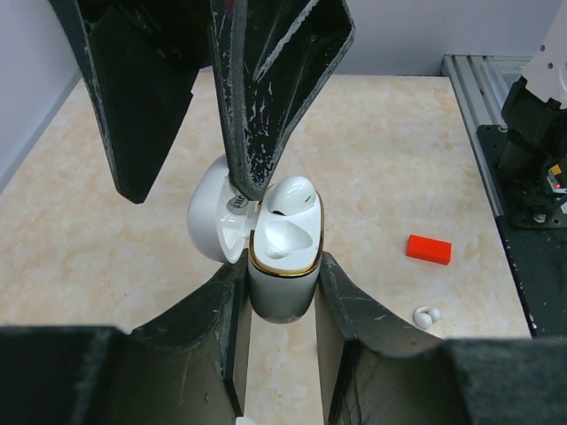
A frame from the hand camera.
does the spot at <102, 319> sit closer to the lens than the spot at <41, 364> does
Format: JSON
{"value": false}
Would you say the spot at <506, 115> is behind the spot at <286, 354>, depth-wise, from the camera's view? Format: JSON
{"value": true}
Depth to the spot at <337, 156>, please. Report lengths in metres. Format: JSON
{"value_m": 0.587}
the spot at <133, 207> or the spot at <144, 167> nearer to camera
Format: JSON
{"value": "spot at <144, 167>"}
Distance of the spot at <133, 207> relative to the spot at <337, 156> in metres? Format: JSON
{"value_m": 0.308}
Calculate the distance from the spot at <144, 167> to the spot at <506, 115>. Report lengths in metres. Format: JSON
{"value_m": 0.475}
